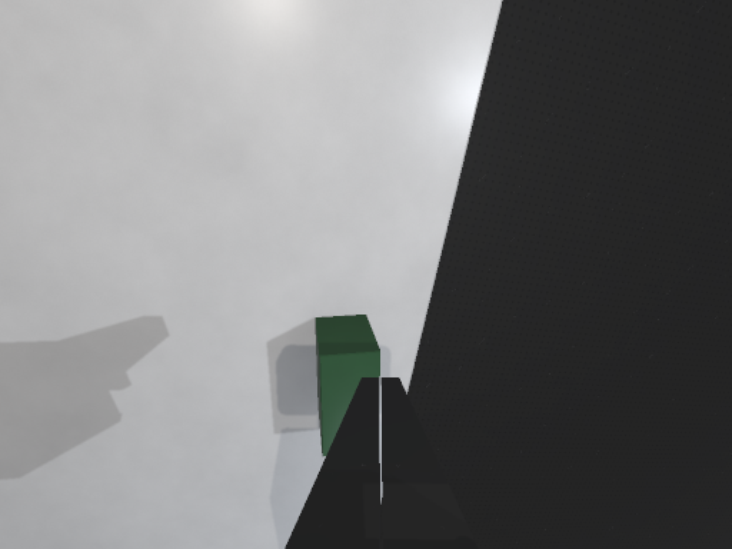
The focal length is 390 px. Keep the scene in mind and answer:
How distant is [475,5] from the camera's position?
0.25 meters

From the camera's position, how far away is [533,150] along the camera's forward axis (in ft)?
3.85

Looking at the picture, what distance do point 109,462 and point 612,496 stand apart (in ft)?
7.06

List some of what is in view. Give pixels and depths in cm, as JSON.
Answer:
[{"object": "block", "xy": [342, 368], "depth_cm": 25.7}]

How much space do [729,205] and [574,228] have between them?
590mm

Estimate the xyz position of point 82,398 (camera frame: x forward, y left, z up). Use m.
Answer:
(0.295, 0.214, -0.093)

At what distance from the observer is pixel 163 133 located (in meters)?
0.25

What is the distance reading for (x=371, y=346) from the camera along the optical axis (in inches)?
10.37

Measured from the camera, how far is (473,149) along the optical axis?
1142 mm

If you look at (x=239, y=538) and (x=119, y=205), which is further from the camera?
(x=239, y=538)

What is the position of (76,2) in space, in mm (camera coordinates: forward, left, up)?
(217, 161, 151)

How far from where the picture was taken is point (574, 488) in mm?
1715

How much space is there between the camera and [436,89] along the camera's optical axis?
10.41 inches

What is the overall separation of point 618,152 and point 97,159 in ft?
4.59

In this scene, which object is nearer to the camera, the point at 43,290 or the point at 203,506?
the point at 43,290

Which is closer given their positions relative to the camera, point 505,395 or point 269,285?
point 269,285

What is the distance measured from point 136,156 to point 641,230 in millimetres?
1532

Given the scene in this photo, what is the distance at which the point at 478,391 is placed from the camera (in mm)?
1444
